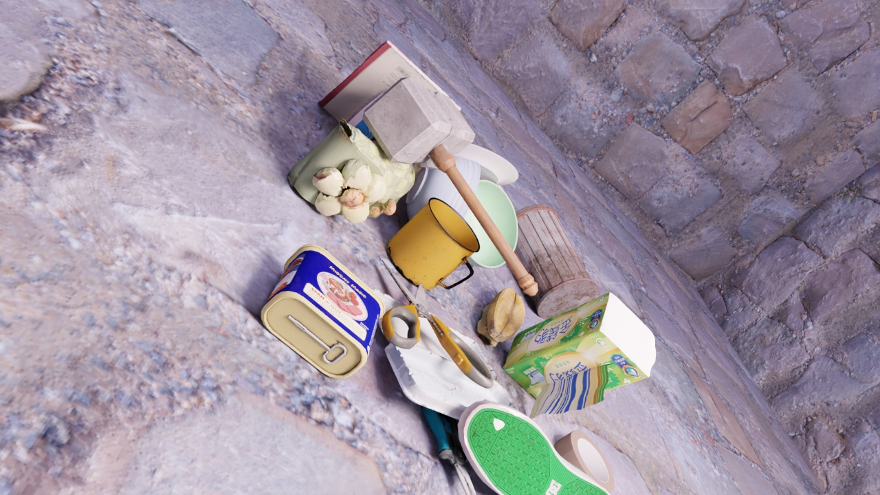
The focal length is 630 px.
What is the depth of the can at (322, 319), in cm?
63.5
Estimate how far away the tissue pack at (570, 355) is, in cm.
87.6
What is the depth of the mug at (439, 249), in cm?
89.9
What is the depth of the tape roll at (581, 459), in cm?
88.6
